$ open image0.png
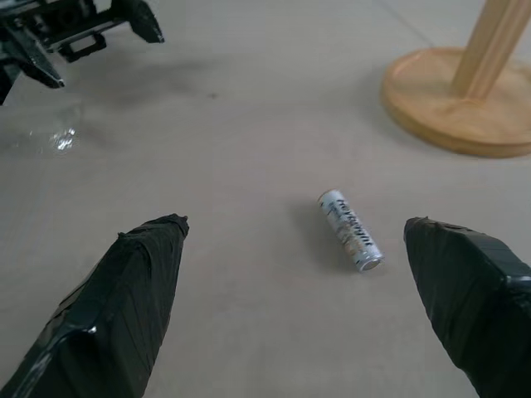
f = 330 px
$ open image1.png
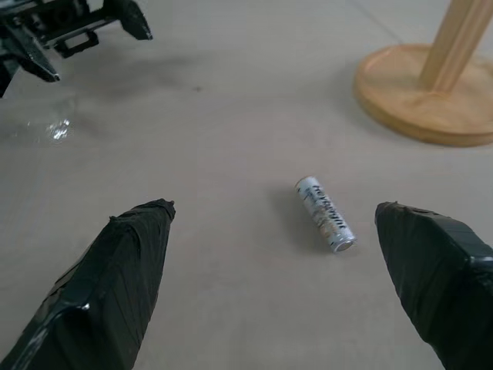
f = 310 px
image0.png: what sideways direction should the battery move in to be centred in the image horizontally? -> left
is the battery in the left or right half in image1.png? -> right
